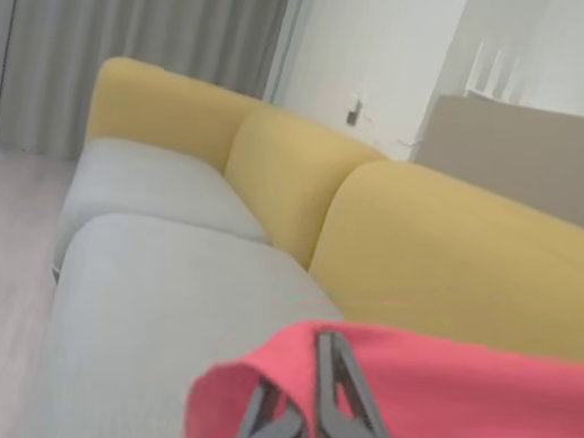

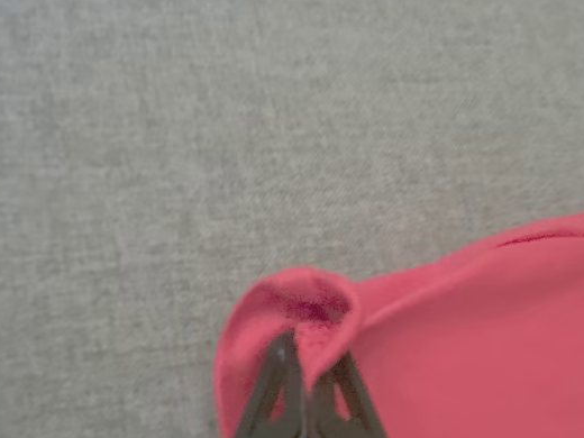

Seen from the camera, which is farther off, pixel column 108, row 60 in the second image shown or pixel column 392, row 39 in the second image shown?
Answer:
Pixel column 392, row 39 in the second image shown
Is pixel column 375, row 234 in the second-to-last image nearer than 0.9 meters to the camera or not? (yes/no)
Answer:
No
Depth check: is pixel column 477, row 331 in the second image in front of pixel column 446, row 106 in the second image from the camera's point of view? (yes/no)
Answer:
Yes
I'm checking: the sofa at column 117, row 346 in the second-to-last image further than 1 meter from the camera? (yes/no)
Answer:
No
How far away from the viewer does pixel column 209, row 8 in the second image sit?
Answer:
0.14 meters
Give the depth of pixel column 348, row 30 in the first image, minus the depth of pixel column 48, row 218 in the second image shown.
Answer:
2.43 meters
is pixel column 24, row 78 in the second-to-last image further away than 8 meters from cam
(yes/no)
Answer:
No
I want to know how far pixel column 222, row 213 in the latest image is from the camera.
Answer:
0.12 meters
